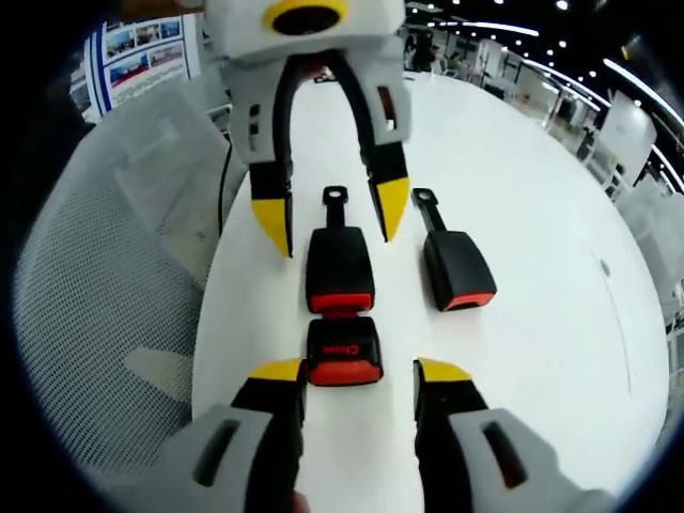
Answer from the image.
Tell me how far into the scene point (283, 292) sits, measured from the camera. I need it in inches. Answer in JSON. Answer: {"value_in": 7.4}
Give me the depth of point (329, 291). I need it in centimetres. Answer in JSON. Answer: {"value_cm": 15.5}
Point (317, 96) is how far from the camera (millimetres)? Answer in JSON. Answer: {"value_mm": 514}
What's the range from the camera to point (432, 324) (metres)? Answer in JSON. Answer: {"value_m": 0.174}
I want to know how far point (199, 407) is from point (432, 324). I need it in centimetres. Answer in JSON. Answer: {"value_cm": 20.8}
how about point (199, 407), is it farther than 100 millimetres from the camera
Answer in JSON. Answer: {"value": true}
